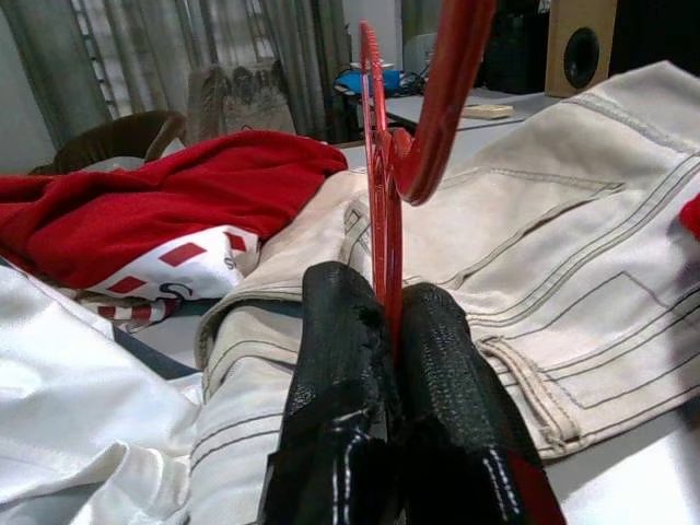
> How far does the camera sit from the point at x=279, y=375?
0.162 m
> From this vantage point, how far off is the point at x=158, y=173?
0.343 m
> Checking: how far is the point at x=4, y=404 from my camera right now?
0.163 m
> Between the point at x=673, y=114 and the point at x=426, y=398, what's closest to the camera?
the point at x=426, y=398
> Tell me if the point at x=633, y=359 is nearer to the camera than 0.1 m.
no
> How long would a straight line from the point at x=673, y=114 to the point at x=279, y=375 be?
0.298 m
